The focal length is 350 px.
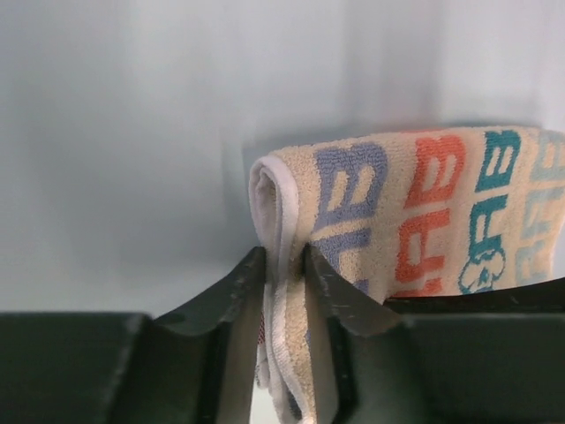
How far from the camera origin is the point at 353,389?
2.40 inches

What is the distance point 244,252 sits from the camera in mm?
141

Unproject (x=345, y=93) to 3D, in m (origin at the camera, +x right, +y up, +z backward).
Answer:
(0.027, 0.051, -0.154)

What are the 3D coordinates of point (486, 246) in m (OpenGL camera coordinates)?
(0.123, -0.023, -0.207)

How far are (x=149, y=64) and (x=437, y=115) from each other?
0.148 meters

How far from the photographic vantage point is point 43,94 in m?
0.098

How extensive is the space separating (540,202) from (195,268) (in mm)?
227

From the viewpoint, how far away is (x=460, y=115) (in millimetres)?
198

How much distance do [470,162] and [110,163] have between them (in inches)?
6.51

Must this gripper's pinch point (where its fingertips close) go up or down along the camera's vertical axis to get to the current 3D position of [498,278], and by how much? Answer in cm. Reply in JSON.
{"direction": "down", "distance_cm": 2.8}

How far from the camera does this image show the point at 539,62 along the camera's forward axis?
0.763 ft

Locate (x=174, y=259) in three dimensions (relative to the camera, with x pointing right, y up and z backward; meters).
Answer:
(-0.040, -0.018, -0.127)

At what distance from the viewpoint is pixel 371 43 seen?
0.157m

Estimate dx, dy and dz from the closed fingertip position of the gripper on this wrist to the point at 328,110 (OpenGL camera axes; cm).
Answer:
(2.1, 6.0, -0.1)

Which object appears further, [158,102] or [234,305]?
[158,102]

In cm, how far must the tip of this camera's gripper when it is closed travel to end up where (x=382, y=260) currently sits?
5.1

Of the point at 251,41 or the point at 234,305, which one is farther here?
the point at 251,41

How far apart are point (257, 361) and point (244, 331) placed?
0.191 feet

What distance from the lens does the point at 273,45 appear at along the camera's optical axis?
13.2cm

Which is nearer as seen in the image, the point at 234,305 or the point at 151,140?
the point at 234,305

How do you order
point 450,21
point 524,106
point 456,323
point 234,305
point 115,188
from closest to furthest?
point 456,323 < point 234,305 < point 115,188 < point 450,21 < point 524,106

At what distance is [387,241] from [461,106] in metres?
0.097

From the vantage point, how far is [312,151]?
0.427 ft

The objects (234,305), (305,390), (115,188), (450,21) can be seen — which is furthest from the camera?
(450,21)

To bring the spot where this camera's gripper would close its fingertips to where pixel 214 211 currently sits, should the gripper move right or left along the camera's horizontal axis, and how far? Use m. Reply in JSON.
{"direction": "left", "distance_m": 0.024}

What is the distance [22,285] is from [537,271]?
298mm

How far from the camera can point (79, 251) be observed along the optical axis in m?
0.110
